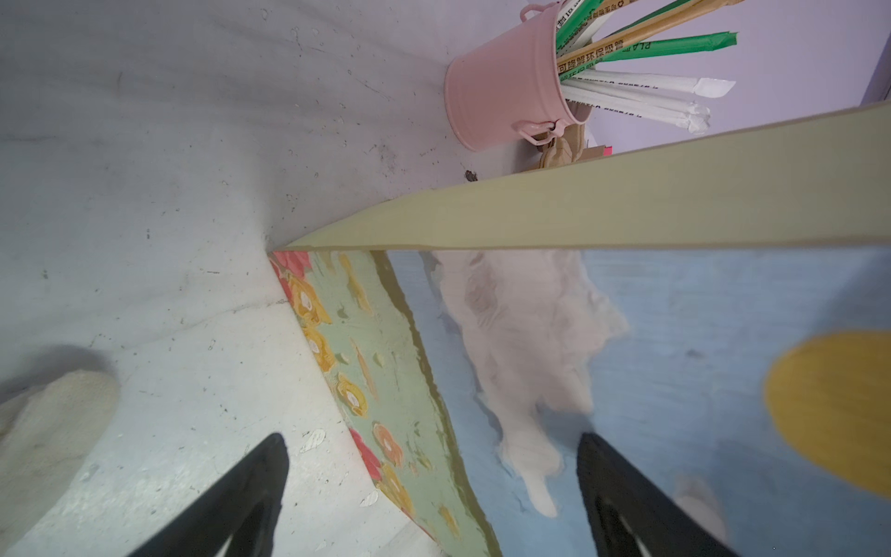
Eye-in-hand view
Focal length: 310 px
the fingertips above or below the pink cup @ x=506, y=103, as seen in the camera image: below
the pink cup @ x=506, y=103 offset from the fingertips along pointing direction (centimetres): 25.3
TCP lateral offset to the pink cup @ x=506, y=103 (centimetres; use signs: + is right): 6.5
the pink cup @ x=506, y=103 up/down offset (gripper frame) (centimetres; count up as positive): 9.0
